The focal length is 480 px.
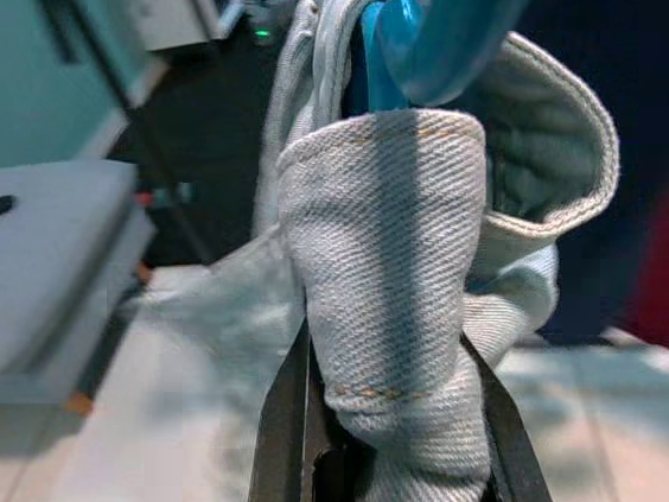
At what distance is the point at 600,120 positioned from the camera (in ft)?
0.253

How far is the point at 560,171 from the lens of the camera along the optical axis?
0.087 metres

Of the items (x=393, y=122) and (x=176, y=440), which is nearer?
(x=393, y=122)

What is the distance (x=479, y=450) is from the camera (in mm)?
65

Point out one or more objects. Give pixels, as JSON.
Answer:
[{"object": "blue hanger", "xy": [448, 27]}]

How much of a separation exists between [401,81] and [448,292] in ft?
0.099

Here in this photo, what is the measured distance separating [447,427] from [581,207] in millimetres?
46

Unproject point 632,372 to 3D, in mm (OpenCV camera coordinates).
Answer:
(535, 216, 868)

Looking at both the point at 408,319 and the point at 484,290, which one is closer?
the point at 408,319

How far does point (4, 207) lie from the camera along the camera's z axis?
88.9 cm

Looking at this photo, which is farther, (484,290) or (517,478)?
(484,290)

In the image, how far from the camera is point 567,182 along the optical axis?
87mm

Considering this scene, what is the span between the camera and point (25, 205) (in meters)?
0.896

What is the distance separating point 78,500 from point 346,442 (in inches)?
38.82

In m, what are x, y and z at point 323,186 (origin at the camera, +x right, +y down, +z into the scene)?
(-0.002, -0.009, 0.068)

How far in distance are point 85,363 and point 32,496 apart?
0.266 metres

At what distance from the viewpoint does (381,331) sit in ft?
0.214

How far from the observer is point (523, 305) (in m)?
0.102
